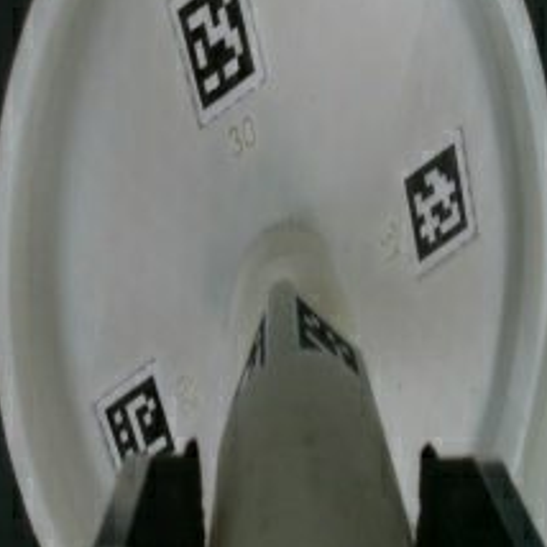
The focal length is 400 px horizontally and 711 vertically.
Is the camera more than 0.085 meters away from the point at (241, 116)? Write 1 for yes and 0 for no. 1
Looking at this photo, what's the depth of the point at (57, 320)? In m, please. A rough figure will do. about 0.15 meters
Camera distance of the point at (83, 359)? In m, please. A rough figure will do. about 0.15 meters
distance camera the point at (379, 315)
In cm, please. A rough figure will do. about 16 centimeters
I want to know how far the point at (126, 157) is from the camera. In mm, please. about 143 millimeters
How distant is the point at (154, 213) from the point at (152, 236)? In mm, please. about 5 millimeters
